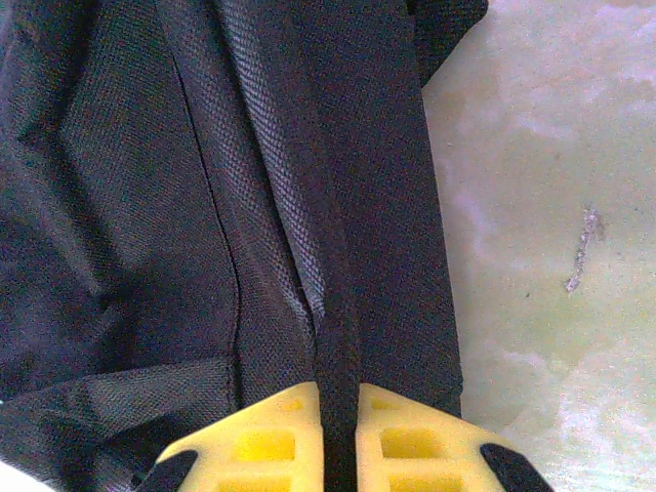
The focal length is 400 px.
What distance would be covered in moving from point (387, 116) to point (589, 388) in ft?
0.357

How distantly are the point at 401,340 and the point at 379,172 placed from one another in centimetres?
5.1

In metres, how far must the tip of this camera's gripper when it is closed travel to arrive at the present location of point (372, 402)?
0.016

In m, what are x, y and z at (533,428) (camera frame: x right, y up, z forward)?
(0.071, -0.064, 0.139)

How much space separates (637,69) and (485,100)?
0.043m

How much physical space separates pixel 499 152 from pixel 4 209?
217 mm

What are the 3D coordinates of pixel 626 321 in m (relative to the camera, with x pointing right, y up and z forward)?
(0.091, -0.023, 0.121)

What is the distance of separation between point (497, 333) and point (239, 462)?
0.112 meters

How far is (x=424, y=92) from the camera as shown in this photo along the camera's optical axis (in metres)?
0.155

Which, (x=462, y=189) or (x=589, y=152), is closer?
(x=589, y=152)

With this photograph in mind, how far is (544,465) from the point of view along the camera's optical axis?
13.8 centimetres

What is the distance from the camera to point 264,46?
7.7cm

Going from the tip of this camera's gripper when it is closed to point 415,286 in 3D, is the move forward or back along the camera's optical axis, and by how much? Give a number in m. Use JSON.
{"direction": "forward", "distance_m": 0.029}

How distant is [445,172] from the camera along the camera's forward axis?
6.01 inches

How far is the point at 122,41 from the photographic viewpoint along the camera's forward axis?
136mm

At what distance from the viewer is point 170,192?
14.4cm

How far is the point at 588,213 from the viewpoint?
0.125 meters

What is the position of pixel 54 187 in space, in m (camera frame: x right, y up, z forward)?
(-0.110, 0.024, 0.157)

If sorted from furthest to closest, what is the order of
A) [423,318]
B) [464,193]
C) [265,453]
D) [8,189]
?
[8,189] > [464,193] > [423,318] > [265,453]

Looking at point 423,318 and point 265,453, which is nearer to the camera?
point 265,453

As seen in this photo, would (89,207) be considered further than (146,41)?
Yes

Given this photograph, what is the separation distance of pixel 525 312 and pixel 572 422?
3.9cm

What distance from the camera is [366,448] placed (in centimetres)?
6.3

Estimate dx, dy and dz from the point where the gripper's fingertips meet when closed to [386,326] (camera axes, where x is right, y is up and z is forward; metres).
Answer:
(0.015, 0.013, 0.023)

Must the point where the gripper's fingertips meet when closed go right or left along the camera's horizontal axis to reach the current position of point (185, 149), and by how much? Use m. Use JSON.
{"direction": "left", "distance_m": 0.054}

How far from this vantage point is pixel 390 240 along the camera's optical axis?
0.396 ft

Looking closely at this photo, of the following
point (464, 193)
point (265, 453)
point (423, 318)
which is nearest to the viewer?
point (265, 453)
